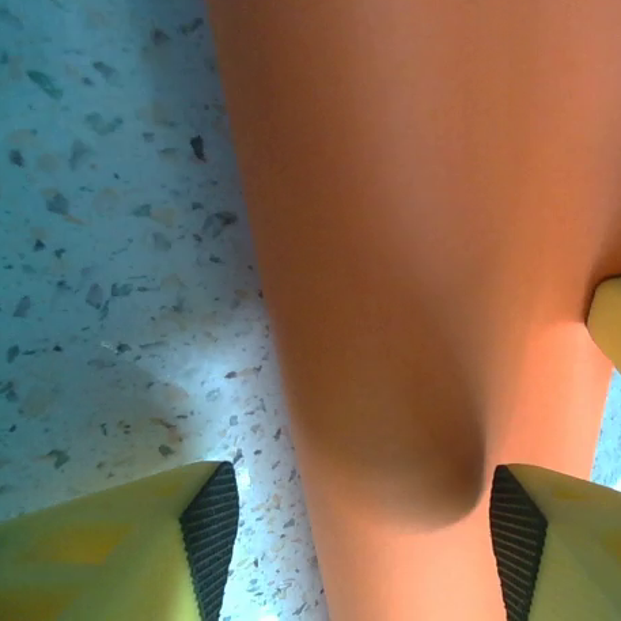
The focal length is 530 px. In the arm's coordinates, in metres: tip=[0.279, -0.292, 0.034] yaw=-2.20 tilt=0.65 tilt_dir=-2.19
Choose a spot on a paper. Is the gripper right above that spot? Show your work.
Paper: pixel (438, 212)
Spot straight below the gripper: (363, 488)
Error right in the picture ≈ 0.009 m
Error up in the picture ≈ 0.050 m
Picture right, in the arm's axes = (cos(yaw), sin(yaw)) = (cos(-2.20), sin(-2.20)) = (-0.589, -0.808)
Picture up, in the arm's axes = (-sin(yaw), cos(yaw)) = (0.808, -0.589)
Move = error right · picture right + error up · picture up = 0.009 · (-0.589, -0.808) + 0.050 · (0.808, -0.589) = (0.035, -0.037) m
Target = tip + move = (0.279, -0.292) + (0.035, -0.037) = (0.314, -0.329) m
Distance to move = √(0.035² + (-0.037)²) = 0.051 m
Lined up (within 0.02 m)? 0.051 ≥ 0.02, so no
